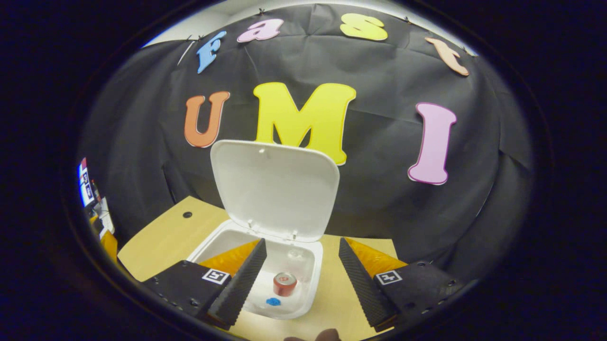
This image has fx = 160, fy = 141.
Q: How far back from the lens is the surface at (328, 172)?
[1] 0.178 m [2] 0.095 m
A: [1] 0.178 m
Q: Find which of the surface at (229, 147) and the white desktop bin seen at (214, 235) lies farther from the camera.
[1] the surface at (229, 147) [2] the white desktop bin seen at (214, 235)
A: [2] the white desktop bin seen at (214, 235)
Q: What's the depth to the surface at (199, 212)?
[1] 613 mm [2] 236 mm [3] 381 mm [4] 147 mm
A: [1] 613 mm
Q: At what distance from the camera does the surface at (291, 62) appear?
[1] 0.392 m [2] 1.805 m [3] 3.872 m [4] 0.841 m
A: [1] 0.392 m
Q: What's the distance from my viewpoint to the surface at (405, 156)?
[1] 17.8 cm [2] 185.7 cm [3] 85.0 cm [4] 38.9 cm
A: [4] 38.9 cm
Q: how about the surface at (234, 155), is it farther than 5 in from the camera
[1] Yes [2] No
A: [1] Yes
